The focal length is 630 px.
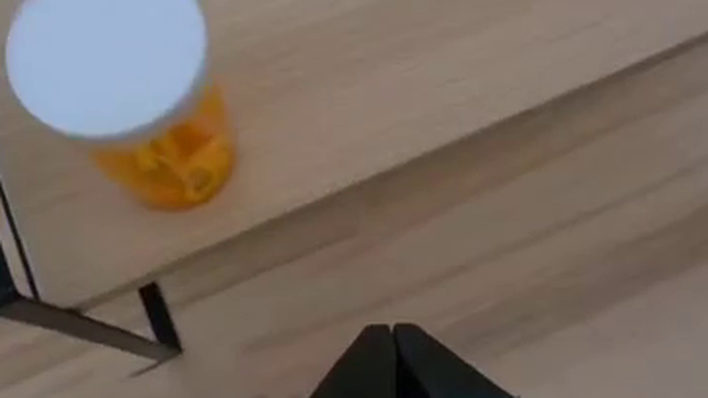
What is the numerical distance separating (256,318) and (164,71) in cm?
21.7

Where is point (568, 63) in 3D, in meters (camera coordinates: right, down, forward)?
(0.071, -0.045, 0.216)

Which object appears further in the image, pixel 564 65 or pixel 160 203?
pixel 564 65

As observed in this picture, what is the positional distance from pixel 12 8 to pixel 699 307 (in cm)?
35.1

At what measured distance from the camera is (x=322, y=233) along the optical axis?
34.8 centimetres

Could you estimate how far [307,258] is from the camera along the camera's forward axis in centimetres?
34.4

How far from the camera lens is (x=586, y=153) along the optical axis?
0.37 metres

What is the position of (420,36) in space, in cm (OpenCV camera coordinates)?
(2.2, -5.5, 21.8)

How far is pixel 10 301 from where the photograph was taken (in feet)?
0.52

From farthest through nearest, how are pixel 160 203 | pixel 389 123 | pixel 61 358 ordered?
pixel 61 358 → pixel 389 123 → pixel 160 203

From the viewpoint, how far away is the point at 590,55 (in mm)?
217

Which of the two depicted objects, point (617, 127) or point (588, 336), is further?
point (617, 127)

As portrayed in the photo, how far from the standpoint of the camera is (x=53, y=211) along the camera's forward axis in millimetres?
197

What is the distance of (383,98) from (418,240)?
150 mm

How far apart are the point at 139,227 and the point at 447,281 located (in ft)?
0.63

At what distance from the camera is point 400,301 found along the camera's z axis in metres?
0.34

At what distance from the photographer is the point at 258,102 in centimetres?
21.0

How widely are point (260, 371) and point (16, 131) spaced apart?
0.17 meters

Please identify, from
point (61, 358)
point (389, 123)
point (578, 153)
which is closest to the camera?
point (389, 123)

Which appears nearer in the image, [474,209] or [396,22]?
[396,22]

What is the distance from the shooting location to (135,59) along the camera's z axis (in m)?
0.14

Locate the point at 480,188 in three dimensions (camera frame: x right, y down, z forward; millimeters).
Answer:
(71, -6, 359)

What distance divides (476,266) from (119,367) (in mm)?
198
